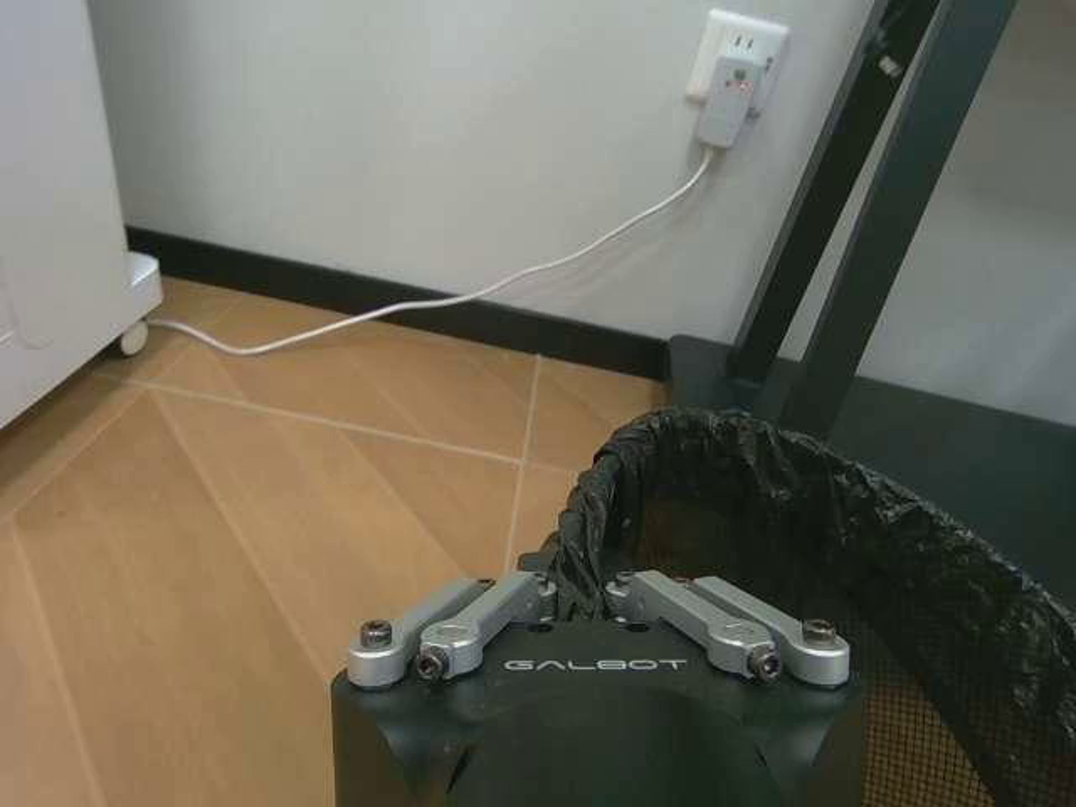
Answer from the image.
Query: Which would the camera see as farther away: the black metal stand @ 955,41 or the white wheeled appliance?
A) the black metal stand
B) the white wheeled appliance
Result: B
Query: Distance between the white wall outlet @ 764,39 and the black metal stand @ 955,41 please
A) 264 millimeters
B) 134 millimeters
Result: A
